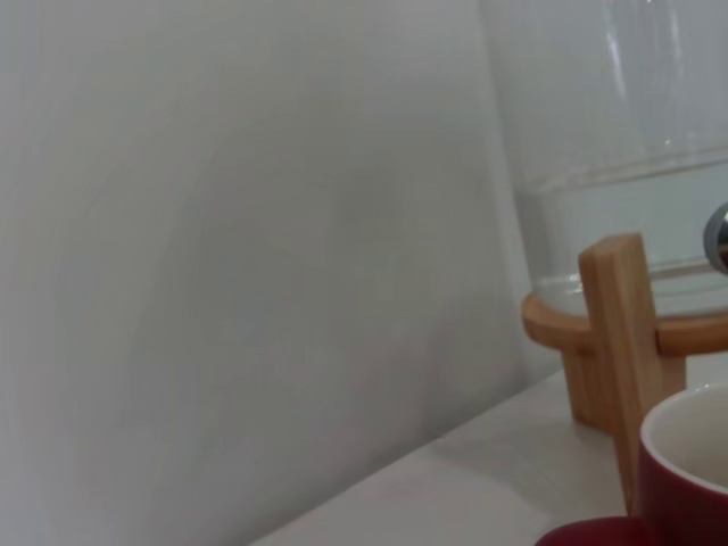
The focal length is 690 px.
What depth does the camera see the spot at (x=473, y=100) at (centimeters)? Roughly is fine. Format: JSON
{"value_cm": 53}
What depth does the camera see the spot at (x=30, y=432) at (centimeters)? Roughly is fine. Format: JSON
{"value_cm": 34}
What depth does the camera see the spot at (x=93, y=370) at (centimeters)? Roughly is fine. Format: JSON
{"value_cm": 35}
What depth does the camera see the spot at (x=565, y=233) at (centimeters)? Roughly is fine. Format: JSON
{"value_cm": 32}
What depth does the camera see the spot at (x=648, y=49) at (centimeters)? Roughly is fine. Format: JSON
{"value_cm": 30}
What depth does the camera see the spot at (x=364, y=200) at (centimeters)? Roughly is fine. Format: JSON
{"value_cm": 46}
